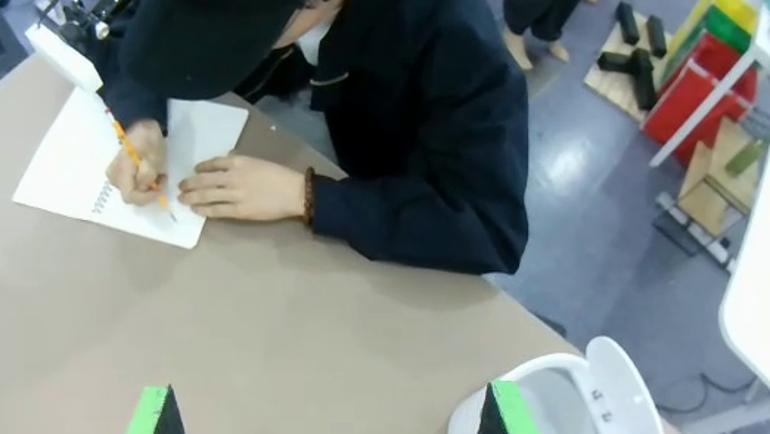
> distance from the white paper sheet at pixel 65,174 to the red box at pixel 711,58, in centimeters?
219.9 cm
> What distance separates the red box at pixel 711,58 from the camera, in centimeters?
173.7 cm
